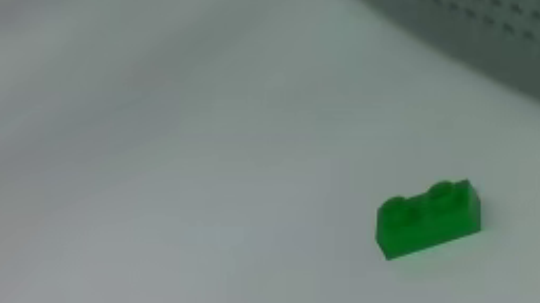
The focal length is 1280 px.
The green block seen at (426, 219): how long? I need it in mm.
Answer:
34
Find the distance between the green block seen at (426, 219) and the camera. I need it in mm.
Answer:
393
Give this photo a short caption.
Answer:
Green toy brick on white surface
What's the actual width across the green block seen at (426, 219)? I need it in mm.
Answer:
17
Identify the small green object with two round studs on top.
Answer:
It is a toy building brick.
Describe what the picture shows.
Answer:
A green two-stud toy brick lies on a plain whitish surface, with part of a grey object with rows of small dark marks in the top right corner.
